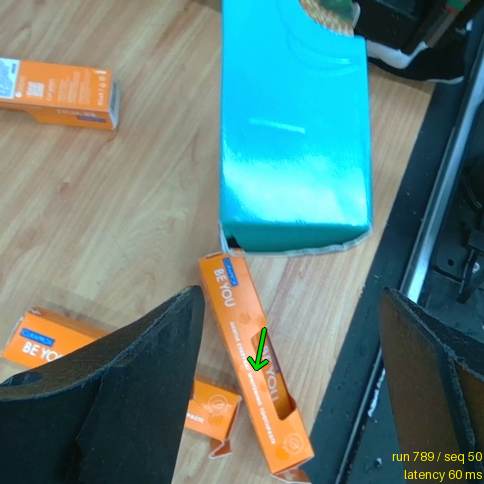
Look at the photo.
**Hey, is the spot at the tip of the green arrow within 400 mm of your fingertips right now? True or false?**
True

